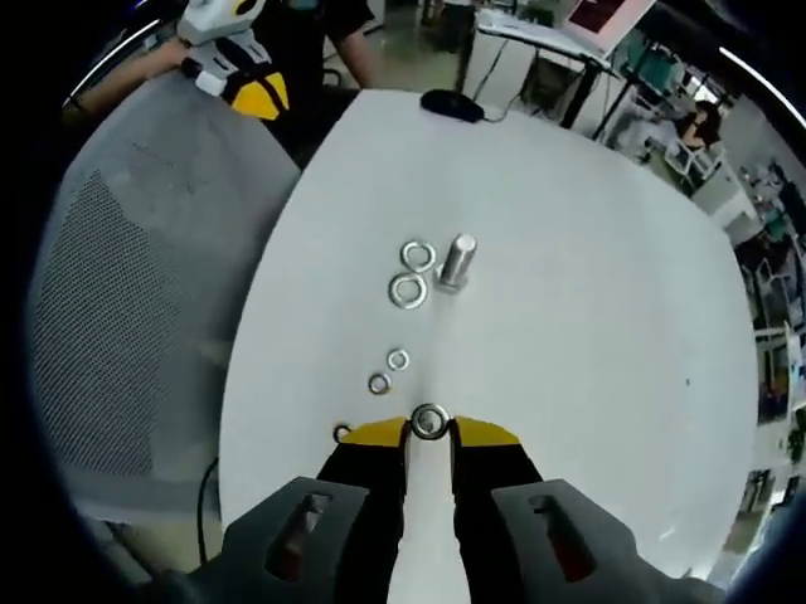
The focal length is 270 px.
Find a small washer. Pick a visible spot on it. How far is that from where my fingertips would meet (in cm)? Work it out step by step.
Where the fingertips would meet: at (443, 410), depth ≈ 12.8 cm
Small washer: at (416, 244), depth ≈ 26.7 cm
Ahead = object depth − fingertip depth = 26.7 − 12.8 = 13.9 cm
Right of the fingertips ≈ -1.7 cm
Down from the fingertips ≈ -11.3 cm
Straight-line distance = √(ahead² + right² + down²) = √(13.9² + (-1.7)² + (-11.3)²) = 18.0 cm
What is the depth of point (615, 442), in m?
0.206
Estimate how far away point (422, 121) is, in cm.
35.8
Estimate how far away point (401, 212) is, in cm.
28.3
